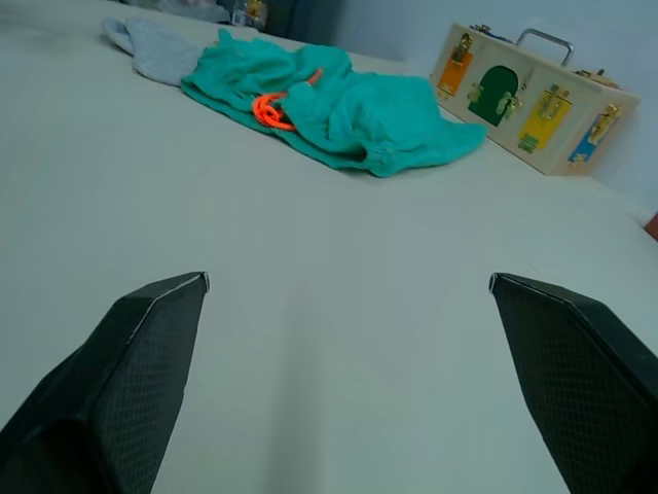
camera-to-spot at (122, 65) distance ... 17.2 inches
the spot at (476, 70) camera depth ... 26.2 inches
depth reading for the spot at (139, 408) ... 2.6 inches
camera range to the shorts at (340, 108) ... 17.7 inches
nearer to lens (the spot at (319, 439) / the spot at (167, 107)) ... the spot at (319, 439)
